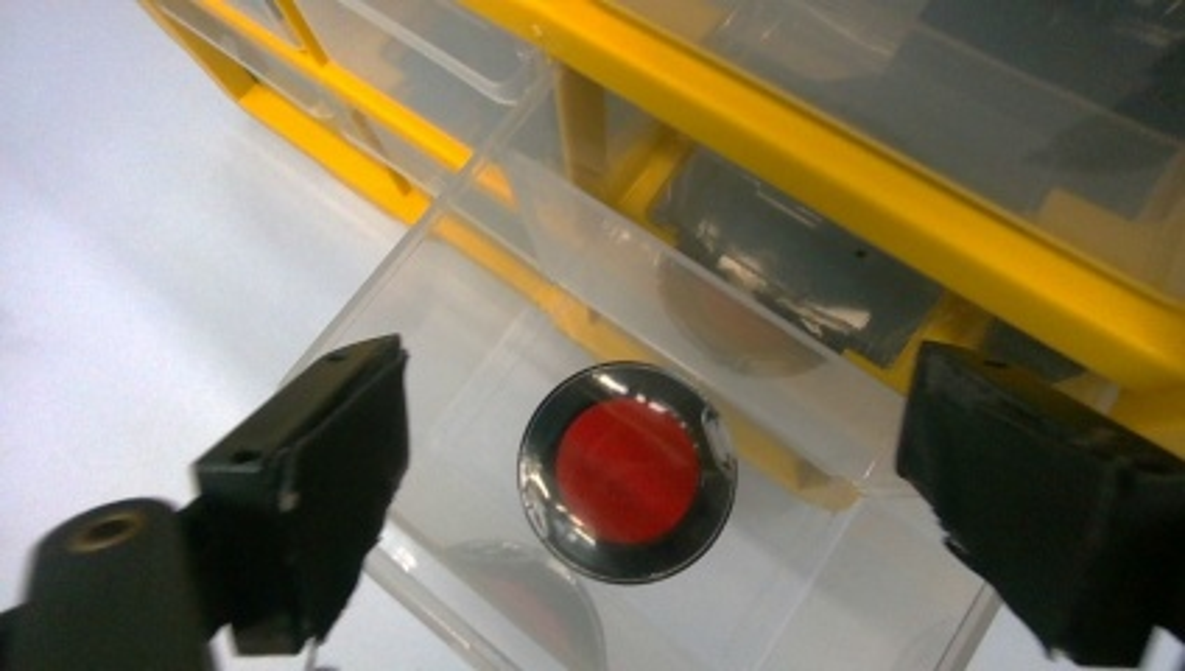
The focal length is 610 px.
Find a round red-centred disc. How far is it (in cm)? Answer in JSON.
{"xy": [627, 462], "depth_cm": 17.1}
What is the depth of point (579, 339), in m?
0.308
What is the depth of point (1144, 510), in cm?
5.7
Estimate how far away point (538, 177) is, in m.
0.127
